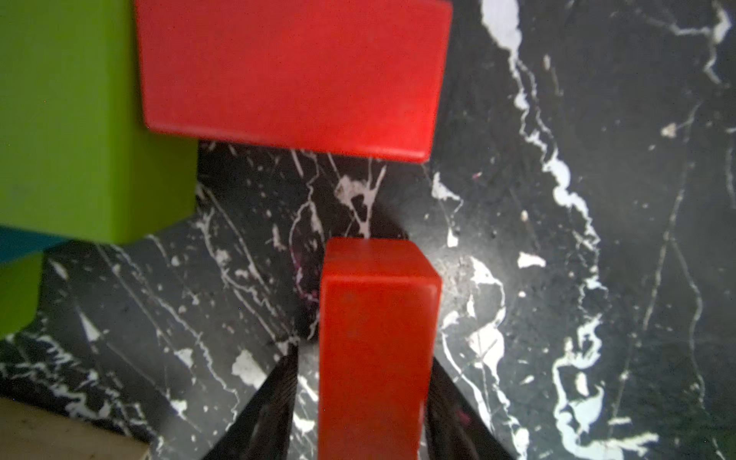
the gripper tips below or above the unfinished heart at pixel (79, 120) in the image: below
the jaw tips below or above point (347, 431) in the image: above
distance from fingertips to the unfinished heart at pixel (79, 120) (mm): 98
